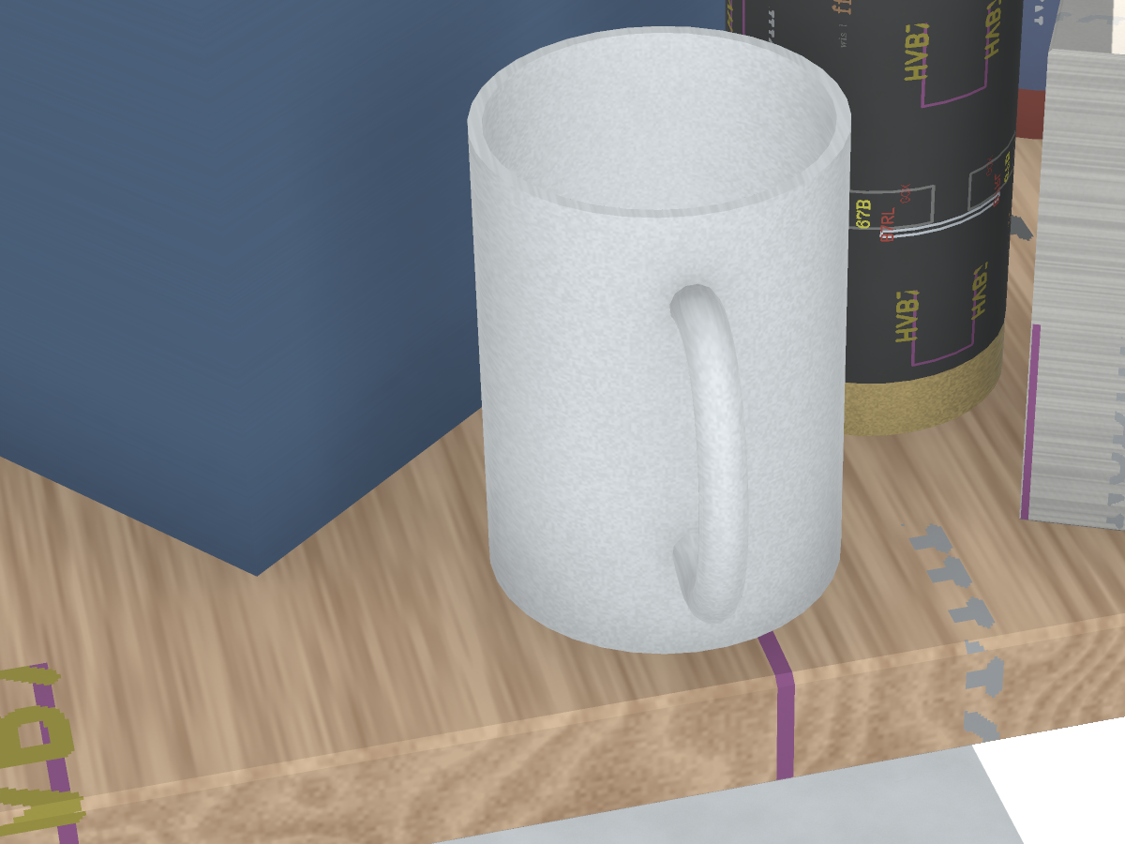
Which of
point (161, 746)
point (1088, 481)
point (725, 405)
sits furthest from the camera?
point (1088, 481)

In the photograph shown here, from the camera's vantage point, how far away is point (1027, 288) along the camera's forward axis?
840 mm

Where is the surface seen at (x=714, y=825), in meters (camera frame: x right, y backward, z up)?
(0.085, -1.870, -0.226)

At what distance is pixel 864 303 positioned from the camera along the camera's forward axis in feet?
2.518

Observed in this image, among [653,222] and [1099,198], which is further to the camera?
[1099,198]

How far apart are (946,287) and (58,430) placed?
20.7 centimetres

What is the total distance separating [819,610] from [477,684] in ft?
0.257

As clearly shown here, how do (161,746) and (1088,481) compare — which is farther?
(1088,481)

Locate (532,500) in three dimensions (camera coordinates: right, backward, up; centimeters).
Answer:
(-0.7, -71.6, -1.7)

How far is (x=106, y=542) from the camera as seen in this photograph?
763 mm

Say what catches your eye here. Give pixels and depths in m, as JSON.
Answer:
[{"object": "mug", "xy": [662, 333], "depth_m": 0.677}]

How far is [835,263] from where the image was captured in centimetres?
69.4

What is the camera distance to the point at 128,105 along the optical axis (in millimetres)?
698

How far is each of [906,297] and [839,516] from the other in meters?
0.059

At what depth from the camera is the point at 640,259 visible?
66.7 centimetres

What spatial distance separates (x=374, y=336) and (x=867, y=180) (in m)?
0.116

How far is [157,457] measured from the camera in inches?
29.63

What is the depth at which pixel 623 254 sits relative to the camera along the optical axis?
26.26 inches
